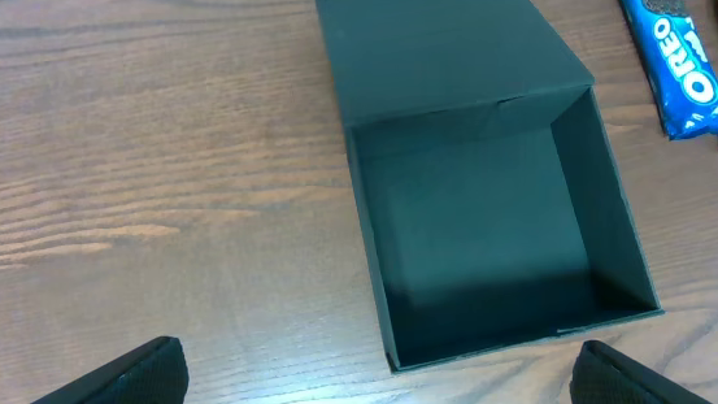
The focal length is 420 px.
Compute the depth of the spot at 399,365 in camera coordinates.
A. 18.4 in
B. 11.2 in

B

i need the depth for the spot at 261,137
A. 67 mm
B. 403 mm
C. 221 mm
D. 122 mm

B

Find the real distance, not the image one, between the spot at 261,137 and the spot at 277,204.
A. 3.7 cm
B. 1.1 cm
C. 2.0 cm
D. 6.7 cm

D

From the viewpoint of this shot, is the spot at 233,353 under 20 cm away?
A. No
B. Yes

A

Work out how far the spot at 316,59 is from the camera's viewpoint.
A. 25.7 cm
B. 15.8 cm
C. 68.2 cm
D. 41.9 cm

D

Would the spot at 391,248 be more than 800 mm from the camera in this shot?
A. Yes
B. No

B

